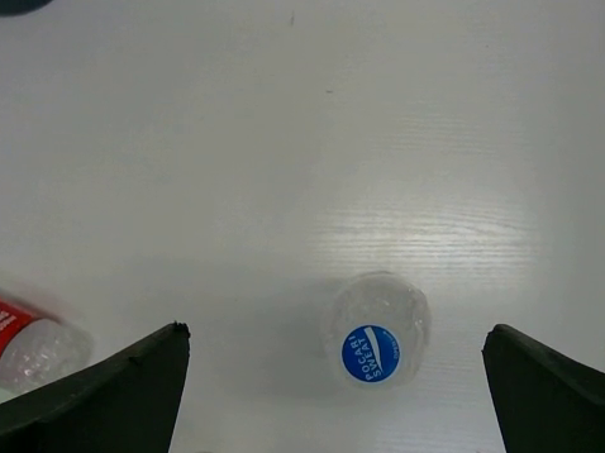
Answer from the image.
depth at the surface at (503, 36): 0.411 metres
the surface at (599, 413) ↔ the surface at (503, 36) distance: 0.401 metres
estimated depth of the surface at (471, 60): 0.414 metres
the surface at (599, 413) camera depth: 0.078 metres
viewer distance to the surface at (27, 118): 0.474 metres
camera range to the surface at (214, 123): 0.445 metres
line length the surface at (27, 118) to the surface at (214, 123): 0.174 metres
